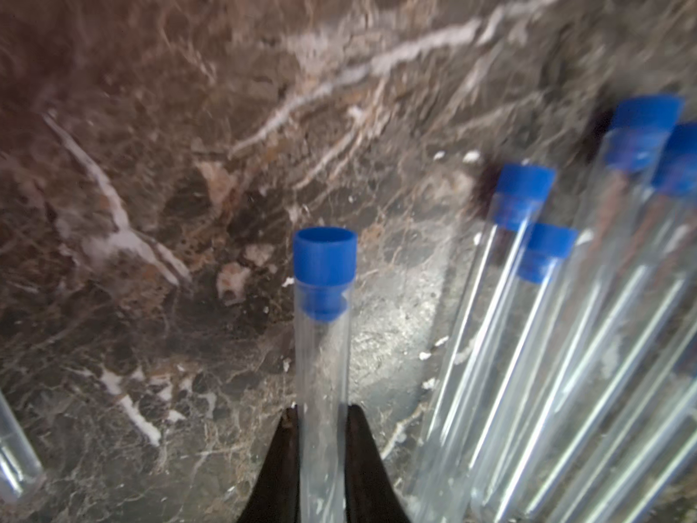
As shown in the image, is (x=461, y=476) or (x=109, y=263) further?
(x=461, y=476)

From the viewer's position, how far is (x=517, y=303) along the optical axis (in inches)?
5.09

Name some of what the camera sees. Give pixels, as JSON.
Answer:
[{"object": "blue stopper", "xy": [325, 258]}, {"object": "clear test tube", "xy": [321, 362]}]

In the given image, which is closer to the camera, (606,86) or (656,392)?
(606,86)

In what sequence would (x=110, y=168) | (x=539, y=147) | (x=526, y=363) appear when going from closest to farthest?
1. (x=110, y=168)
2. (x=539, y=147)
3. (x=526, y=363)

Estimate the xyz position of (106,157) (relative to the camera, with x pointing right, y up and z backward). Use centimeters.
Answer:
(-8.6, 3.5, -9.4)

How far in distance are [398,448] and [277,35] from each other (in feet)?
0.534

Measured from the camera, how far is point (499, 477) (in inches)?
5.85

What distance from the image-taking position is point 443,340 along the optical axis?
129 millimetres

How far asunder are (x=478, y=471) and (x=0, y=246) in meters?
0.219

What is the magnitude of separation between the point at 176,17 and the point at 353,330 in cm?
12.2

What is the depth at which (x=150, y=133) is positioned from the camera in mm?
95

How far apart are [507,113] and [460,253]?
5.0 cm

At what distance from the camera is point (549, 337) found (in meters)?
0.135

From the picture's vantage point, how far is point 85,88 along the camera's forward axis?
89 mm

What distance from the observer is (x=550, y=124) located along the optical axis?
0.377 feet

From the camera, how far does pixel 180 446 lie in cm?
12.4

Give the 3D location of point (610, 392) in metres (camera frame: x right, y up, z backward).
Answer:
(0.115, -0.054, -0.145)
